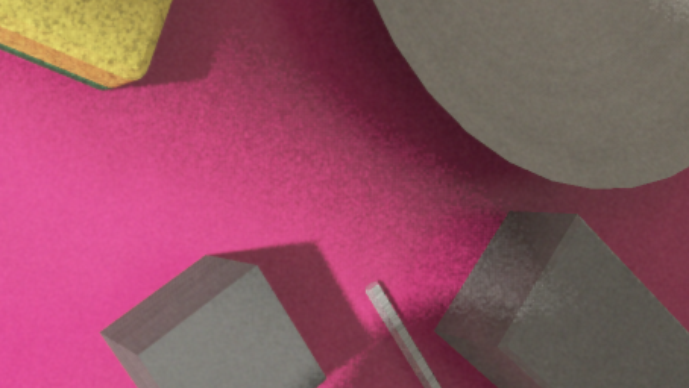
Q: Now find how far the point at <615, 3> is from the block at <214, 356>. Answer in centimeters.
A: 16 cm.
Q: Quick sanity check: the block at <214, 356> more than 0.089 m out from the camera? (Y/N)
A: Y.
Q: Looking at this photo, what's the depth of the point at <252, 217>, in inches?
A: 8 in.
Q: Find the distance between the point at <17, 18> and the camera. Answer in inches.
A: 6 in.
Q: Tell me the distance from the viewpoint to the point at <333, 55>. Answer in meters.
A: 0.22 m.
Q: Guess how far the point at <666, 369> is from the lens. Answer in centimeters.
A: 24 cm.
